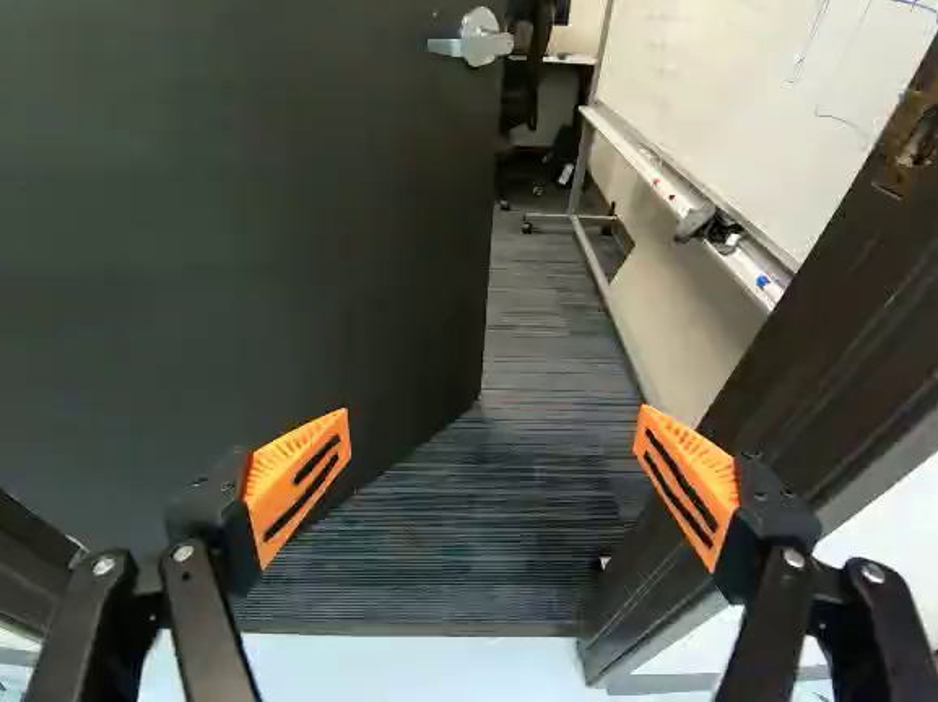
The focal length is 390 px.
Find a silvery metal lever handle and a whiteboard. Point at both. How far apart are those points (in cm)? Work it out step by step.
Silvery metal lever handle: at (480, 44), depth ~ 58.2 cm
Whiteboard: at (766, 47), depth ~ 76.3 cm
Difference across the image ~ 59.1 cm
Depth difference = 76.3 - 58.2 = 18.1 cm
Distance = sqrt(difference across the image**2 + depth difference**2) = sqrt(59.1**2 + 18.1**2) = 61.8 cm
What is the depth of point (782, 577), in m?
0.097
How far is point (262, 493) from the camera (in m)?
0.124
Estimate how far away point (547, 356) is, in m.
1.515
